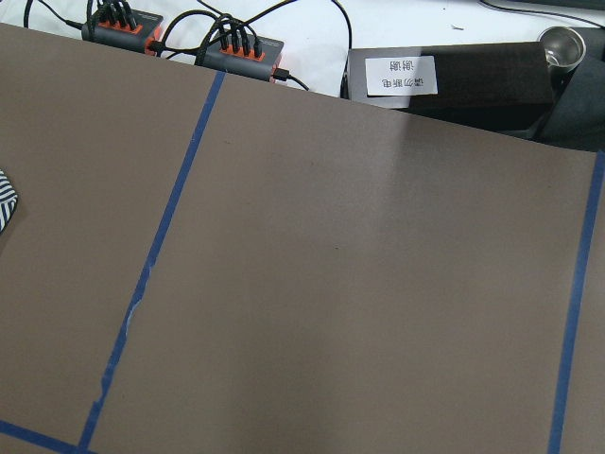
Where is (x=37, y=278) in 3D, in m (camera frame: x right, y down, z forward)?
(-0.266, 0.053, 0.436)

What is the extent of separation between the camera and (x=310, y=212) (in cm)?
44.0

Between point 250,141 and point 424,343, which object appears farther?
point 250,141

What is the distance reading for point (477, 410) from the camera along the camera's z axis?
1.278 ft

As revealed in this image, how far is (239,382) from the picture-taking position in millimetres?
404

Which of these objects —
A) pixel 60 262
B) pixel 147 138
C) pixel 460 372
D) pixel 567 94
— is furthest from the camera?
pixel 567 94

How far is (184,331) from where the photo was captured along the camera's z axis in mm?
417

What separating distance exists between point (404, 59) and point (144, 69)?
0.974 ft

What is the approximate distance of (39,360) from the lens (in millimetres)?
416

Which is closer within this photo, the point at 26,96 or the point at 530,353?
the point at 530,353

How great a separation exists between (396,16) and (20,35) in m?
0.476

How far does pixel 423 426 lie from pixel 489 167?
25.6 centimetres

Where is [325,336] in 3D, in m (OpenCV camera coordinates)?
(0.021, 0.104, 0.411)

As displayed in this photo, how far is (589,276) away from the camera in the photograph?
41.3cm

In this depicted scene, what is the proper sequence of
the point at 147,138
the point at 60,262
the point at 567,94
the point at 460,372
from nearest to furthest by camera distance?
1. the point at 460,372
2. the point at 60,262
3. the point at 147,138
4. the point at 567,94

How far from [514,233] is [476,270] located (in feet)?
0.178

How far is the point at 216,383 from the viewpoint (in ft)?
1.326

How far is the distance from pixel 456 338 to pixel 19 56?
56.2 centimetres

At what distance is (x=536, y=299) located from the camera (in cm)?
41.1

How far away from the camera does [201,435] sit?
1.293 ft

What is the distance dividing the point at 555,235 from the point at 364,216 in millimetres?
185

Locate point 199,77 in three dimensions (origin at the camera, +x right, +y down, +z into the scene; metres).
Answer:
(-0.114, -0.164, 0.481)

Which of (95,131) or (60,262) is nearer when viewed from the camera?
(60,262)
